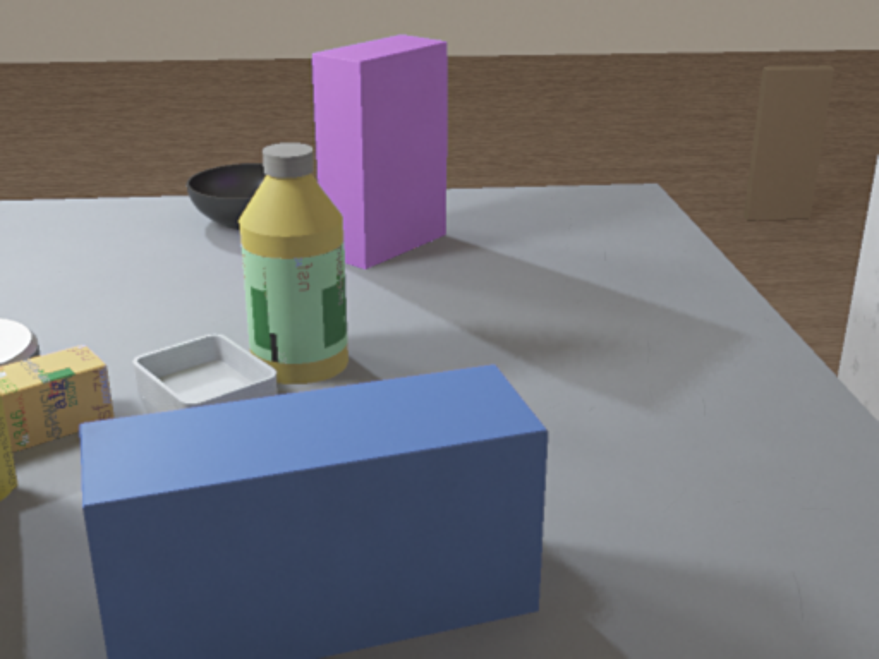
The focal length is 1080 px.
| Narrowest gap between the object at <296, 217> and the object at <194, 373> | 0.3 inches |
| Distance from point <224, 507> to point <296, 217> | 10.5 inches |
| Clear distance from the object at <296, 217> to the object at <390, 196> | 5.2 inches |
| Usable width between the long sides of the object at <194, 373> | 2.3 inches |
